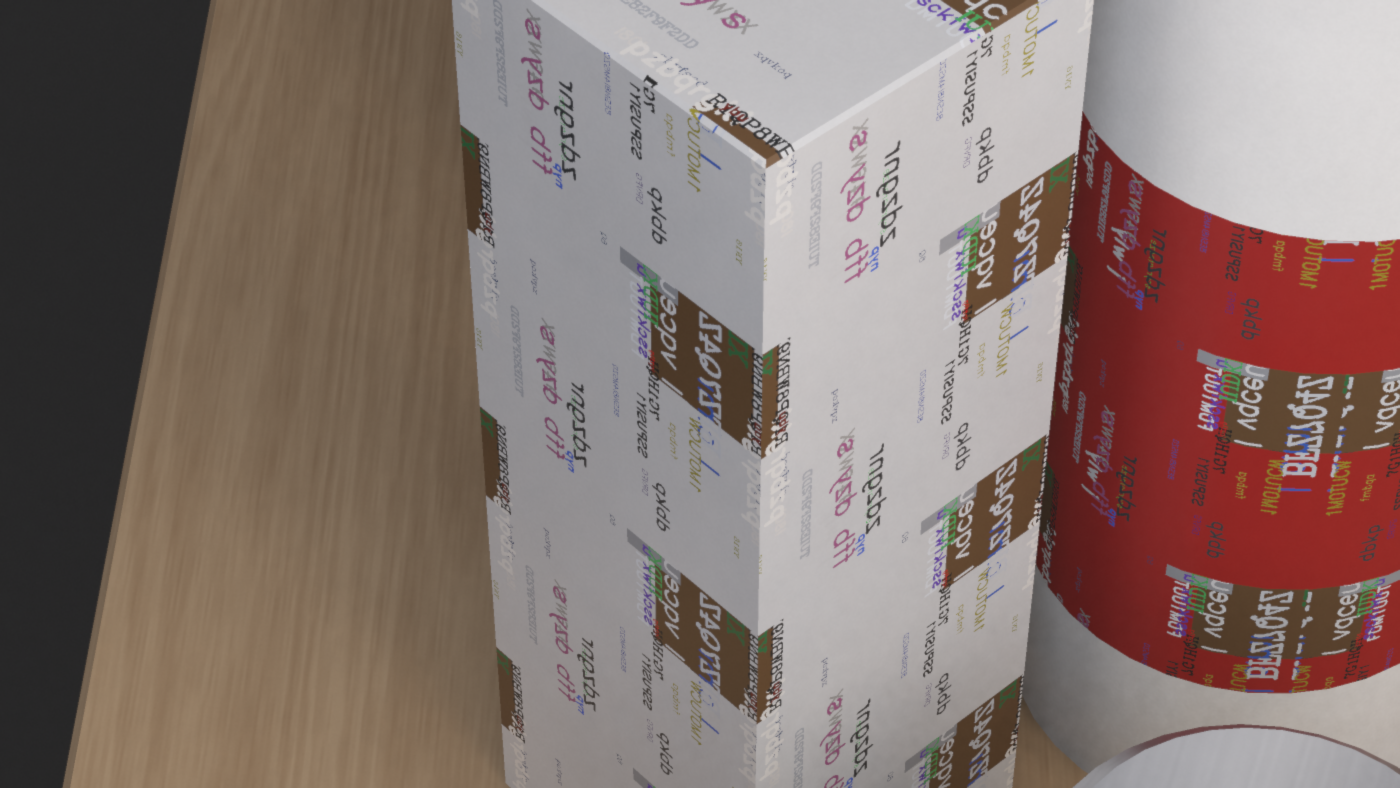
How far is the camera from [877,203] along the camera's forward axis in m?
0.506

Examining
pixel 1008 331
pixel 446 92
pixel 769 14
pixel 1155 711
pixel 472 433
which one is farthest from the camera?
pixel 446 92

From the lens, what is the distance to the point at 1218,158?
546mm

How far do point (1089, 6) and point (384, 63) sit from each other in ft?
1.098

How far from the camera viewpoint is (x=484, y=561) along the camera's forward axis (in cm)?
70.8

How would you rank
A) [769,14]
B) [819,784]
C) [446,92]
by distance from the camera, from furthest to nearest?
[446,92] → [819,784] → [769,14]

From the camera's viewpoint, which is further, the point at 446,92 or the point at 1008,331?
the point at 446,92

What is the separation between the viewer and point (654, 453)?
0.549m

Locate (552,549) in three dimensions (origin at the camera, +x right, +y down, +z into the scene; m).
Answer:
(-0.026, 0.027, 0.597)

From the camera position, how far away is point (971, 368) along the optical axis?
1.818ft

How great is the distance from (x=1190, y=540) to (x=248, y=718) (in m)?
0.197

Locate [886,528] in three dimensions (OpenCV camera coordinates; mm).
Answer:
(31, 22, 564)

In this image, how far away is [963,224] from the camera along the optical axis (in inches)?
20.76

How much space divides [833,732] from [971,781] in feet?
0.197

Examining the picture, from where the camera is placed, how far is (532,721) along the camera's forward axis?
2.103 feet

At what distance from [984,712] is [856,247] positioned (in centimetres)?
14.8

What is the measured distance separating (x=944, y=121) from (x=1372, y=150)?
7.6cm

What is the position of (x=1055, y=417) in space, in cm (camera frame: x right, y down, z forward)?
(6.6, 0.4, 62.2)

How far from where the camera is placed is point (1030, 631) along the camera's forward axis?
0.667m

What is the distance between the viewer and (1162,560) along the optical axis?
615mm

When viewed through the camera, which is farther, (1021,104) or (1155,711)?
(1155,711)

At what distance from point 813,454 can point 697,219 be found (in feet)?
0.167

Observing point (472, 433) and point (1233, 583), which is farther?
point (472, 433)
